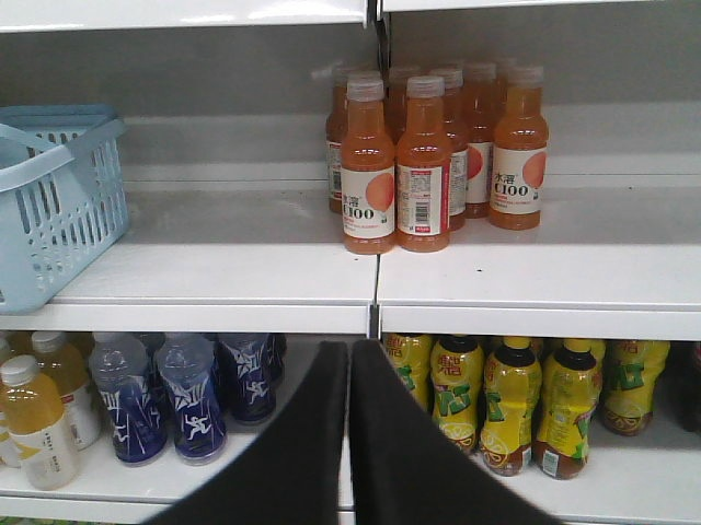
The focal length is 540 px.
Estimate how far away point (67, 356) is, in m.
0.724
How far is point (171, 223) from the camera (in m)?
0.756
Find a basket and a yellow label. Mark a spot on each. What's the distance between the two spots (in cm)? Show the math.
Basket: pixel (64, 213), depth ≈ 58.2 cm
Yellow label: pixel (512, 388), depth ≈ 64.6 cm
Offset in the image plane ≈ 53.7 cm
Depth offset = 64.6 - 58.2 = 6.4 cm
Total distance = sqrt(offset in the image plane^2 + depth offset^2) = sqrt(53.7^2 + 6.4^2) = 54.1 cm
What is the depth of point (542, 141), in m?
0.646
